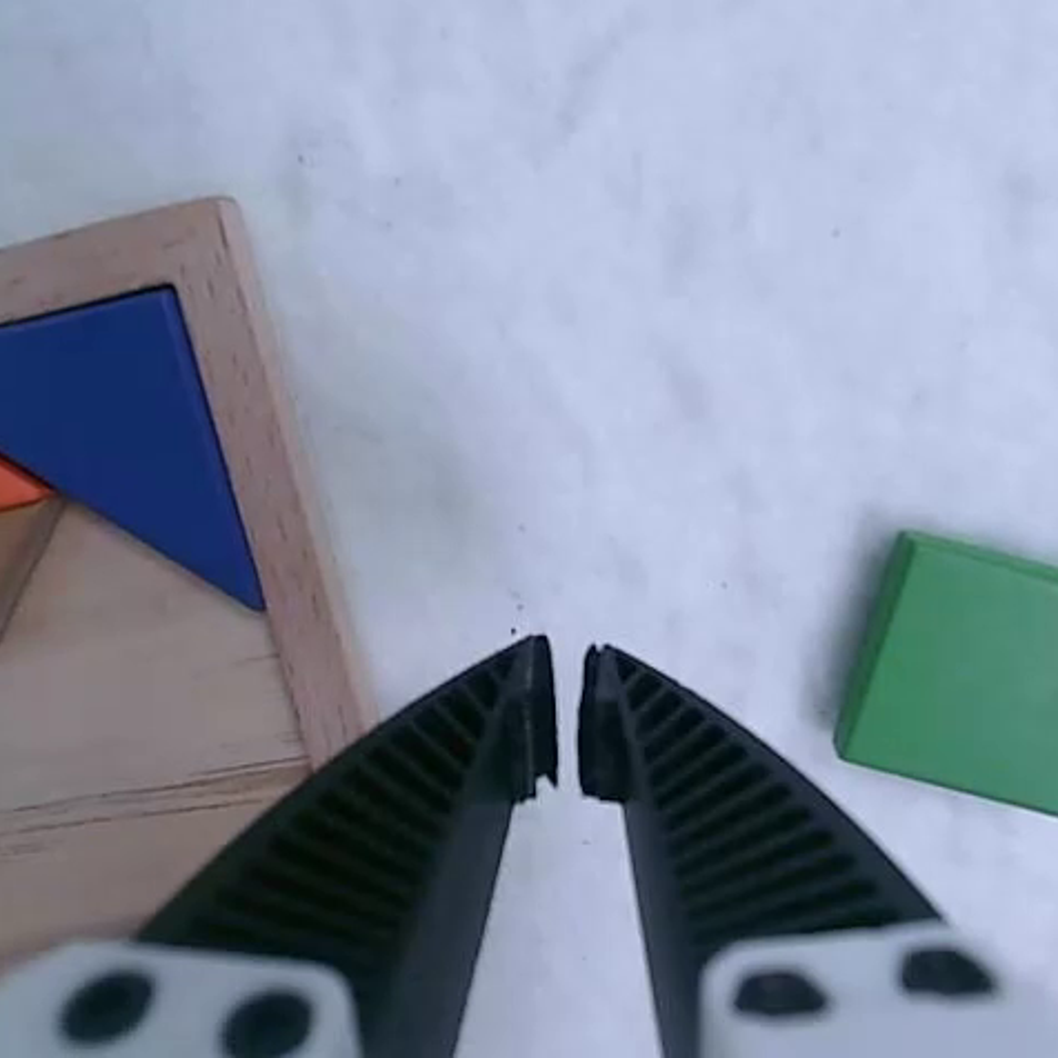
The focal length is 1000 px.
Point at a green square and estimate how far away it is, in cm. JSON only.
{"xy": [996, 674], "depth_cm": 14.5}
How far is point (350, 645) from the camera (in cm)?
15.4
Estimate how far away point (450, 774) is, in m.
0.104
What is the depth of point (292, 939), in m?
0.080
